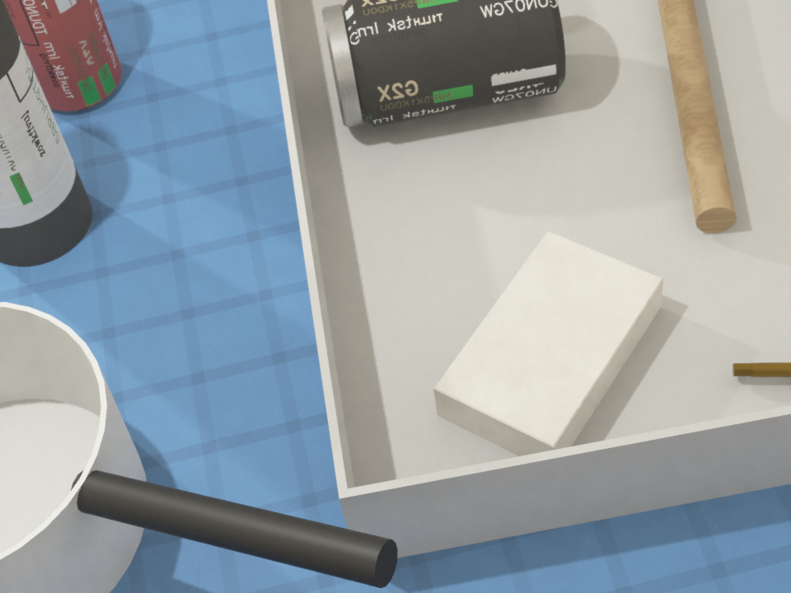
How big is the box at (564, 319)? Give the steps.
Physical span ≈ 13.3 cm
Endpoints: (488, 439), (606, 255)
Apparent span = sqrt((606 - 488)^2 + (439 - 255)^2) = 219 px
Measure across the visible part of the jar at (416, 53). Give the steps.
Physical span ≈ 14.9 cm
Endpoints: (332, 69), (562, 27)
Apparent span = sqrt((562 - 332)^2 + (69 - 27)^2) = 234 px
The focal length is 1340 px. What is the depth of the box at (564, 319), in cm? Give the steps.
Distance = focal length * physical span / apparent span = 1340 * 13.3 / 219 = 81.4 cm
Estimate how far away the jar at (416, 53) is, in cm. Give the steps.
Distance = focal length * physical span / apparent span = 1340 * 14.9 / 234 = 85.3 cm
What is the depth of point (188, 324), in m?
0.84
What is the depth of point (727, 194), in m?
0.82
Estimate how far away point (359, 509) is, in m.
0.68
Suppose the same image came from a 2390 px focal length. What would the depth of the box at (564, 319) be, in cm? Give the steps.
Distance = focal length * physical span / apparent span = 2390 * 13.3 / 219 = 145.1 cm
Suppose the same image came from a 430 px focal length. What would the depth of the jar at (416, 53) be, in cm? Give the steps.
Distance = focal length * physical span / apparent span = 430 * 14.9 / 234 = 27.4 cm
